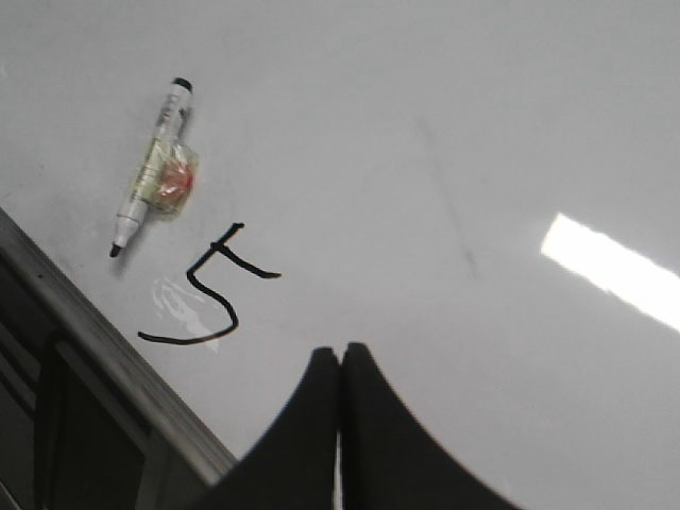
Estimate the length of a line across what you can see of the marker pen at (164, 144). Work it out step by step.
Real span ≈ 12.4 cm
Opposite edges: (119, 251), (190, 84)
Apparent span = √((190 - 119)² + (251 - 84)²) = 181 px
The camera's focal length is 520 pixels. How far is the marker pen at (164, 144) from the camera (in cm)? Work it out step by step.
Distance = focal length · real span / apparent span = 520 · 12.4 / 181 = 35.6 cm
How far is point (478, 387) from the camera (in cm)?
25.7
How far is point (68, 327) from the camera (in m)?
0.32
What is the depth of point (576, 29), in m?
0.32
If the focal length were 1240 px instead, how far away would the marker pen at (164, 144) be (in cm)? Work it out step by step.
Distance = focal length · real span / apparent span = 1240 · 12.4 / 181 = 85.0 cm
